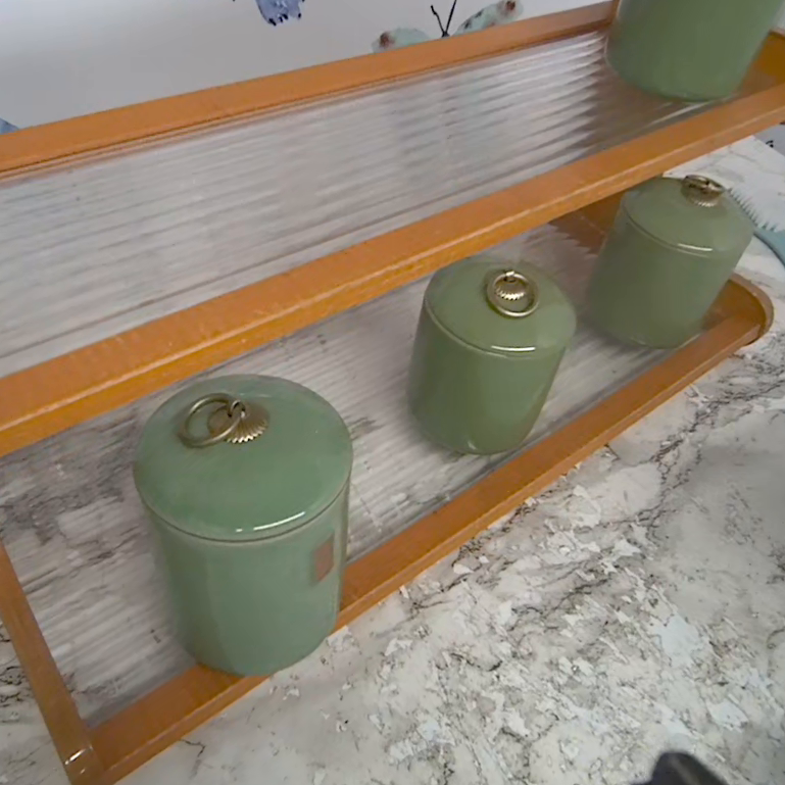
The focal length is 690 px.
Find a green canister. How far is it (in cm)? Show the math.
Pixel: (243, 449)
Opposite edges: (242, 376), (242, 675)
Size in the image = 675 - 376 = 299 px
Actual size: about 10.8 cm
Depth = focal length * actual size / size in the image = 690 * 10.8 / 299 = 24.9 cm
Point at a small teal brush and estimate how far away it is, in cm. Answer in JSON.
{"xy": [774, 229], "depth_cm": 59.7}
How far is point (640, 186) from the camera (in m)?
0.398
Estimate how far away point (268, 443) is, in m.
0.240
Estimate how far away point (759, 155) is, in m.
0.687
